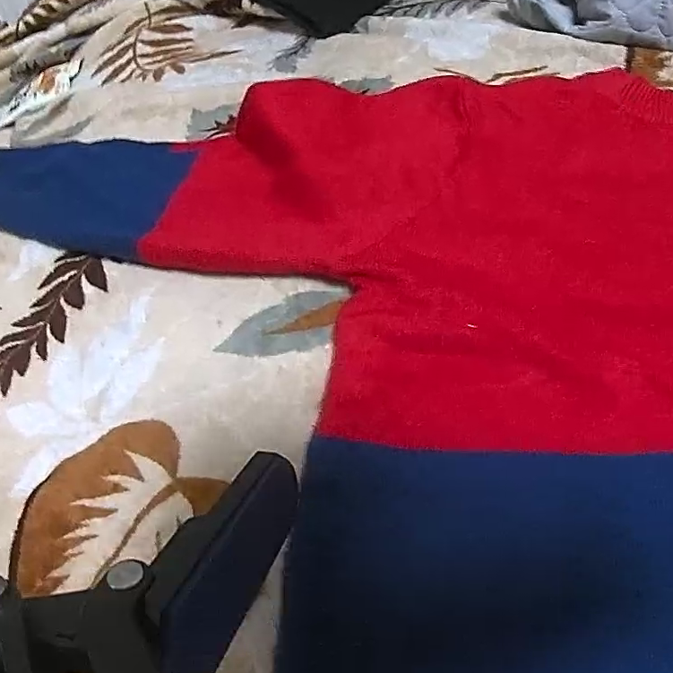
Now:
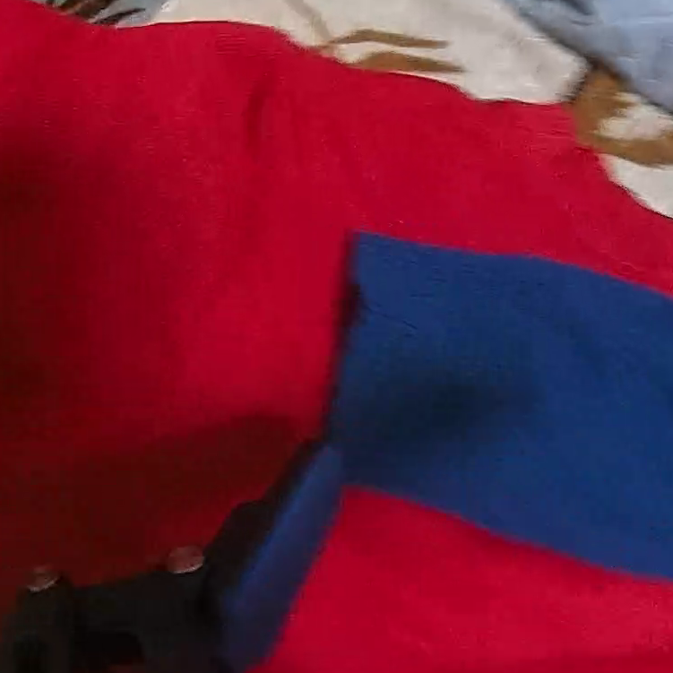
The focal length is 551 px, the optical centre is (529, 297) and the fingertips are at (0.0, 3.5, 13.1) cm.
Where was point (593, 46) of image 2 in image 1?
[623, 34]
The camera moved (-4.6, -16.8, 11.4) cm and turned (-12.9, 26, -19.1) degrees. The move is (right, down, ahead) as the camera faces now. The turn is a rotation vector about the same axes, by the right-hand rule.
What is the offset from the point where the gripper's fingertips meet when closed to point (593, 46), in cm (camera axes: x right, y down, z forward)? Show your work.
Same point in image 1: (623, 34)
Lens distortion: too large to triangulate
Depth by eye ≈ 24.1 cm
Right of the camera ≈ 3.0 cm
Down from the camera ≈ -12.0 cm
From the fingertips = (right, down, depth) − fingertips = (3.0, -12.0, 24.1) − (0.0, 3.5, 13.1) = (3.0, -15.5, 11.0) cm
Between the fingers? no
